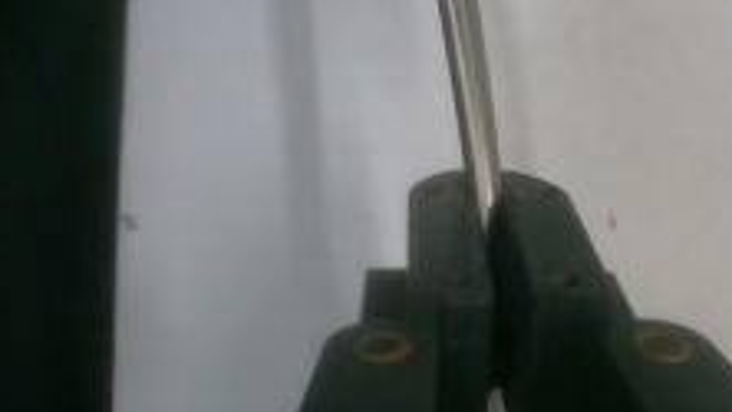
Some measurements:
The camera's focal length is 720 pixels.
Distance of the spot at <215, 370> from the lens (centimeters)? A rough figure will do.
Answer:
13 centimeters, roughly.
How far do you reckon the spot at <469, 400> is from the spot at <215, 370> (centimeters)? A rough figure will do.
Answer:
Approximately 7 centimeters.
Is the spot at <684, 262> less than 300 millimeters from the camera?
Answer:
Yes.
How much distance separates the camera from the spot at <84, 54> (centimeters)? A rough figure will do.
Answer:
I'd estimate 15 centimeters.
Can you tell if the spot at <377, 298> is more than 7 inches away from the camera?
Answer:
No.
